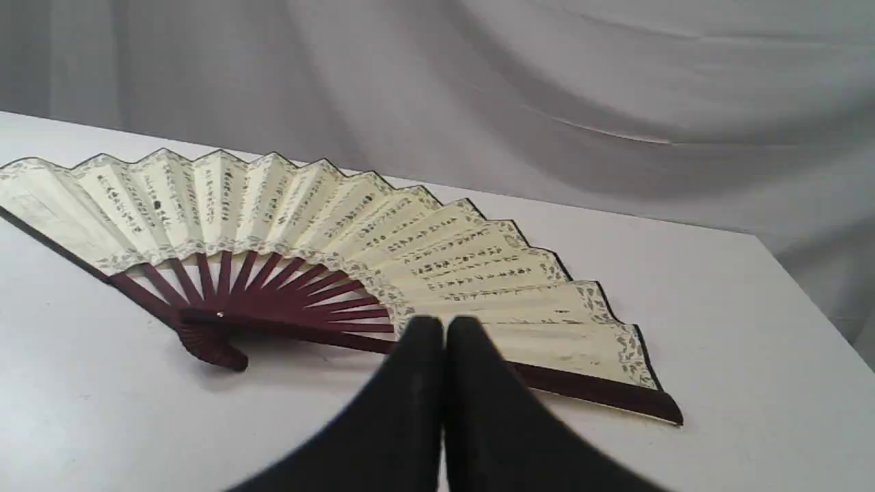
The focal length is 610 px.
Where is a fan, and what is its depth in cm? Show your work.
Location: (271, 244)
Edge pixels: (30, 234), (607, 304)
Size in pixels = √((607 − 30)² + (304 − 234)²) = 581 px
Real size ≈ 46.2 cm
Depth = focal length × real size / size in pixels = 610 × 46.2 / 581 = 48.5 cm
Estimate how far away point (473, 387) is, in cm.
8.6
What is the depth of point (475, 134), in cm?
143.5
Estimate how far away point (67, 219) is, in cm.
50.9
